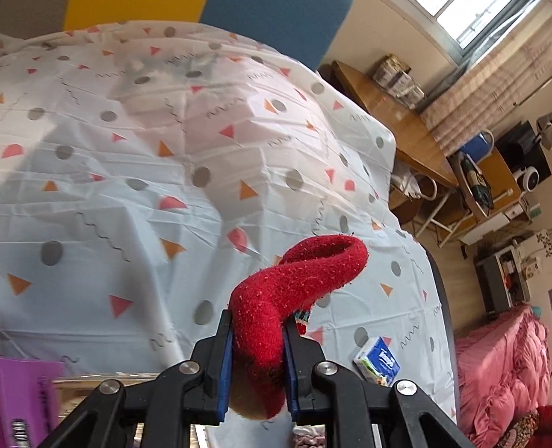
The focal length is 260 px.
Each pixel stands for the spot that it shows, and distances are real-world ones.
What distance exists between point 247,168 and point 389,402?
0.326 m

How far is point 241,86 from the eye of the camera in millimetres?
420

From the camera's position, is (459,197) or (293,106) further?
(459,197)

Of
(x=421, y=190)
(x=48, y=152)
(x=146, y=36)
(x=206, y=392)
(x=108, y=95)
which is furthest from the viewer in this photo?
(x=421, y=190)

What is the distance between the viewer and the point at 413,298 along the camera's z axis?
458 mm

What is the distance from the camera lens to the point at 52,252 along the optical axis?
217mm

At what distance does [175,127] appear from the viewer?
389 millimetres

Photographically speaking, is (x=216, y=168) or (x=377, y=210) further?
(x=377, y=210)

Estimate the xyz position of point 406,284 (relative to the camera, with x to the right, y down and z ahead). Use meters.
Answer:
(0.263, 0.114, 0.467)

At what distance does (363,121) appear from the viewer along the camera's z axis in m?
0.606

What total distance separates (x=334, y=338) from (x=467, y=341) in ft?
4.027

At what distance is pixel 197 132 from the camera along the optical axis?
38.7 centimetres

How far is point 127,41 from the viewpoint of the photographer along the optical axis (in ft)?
1.433

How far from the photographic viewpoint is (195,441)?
133mm

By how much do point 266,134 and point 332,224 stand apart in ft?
0.578

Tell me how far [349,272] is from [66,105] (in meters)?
0.481

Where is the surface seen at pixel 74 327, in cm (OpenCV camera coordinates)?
(-20.9, 10.4, 19.7)

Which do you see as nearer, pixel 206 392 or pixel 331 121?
pixel 206 392

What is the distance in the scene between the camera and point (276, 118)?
1.341 ft

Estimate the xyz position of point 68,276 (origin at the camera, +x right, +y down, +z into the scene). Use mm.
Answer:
(-227, 52, 217)

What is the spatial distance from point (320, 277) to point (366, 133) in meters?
0.595

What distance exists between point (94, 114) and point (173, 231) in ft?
0.919

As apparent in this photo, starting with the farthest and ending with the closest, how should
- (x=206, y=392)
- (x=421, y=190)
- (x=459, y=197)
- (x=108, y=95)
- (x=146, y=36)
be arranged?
(x=459, y=197), (x=421, y=190), (x=146, y=36), (x=108, y=95), (x=206, y=392)
